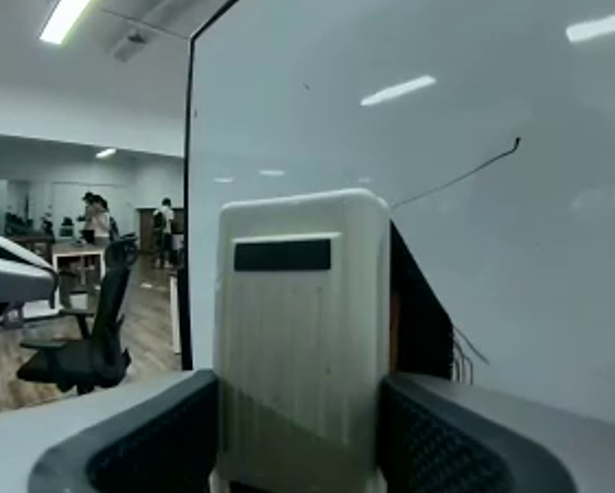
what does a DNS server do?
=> It translates domain names into IP addresses so computers can find each other on a network.
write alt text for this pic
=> Wrist-camera view of a gripper at a cream block in front of a whiteboard in an office-like room.
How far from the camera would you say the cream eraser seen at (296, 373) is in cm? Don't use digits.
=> nine centimetres
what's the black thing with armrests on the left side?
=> An office chair
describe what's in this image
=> A gripper's two dark fingers are at a cream-colored block with a dark rectangle on it, in front of a large glossy white board, with an office chair and a few people in the room behind on the left.
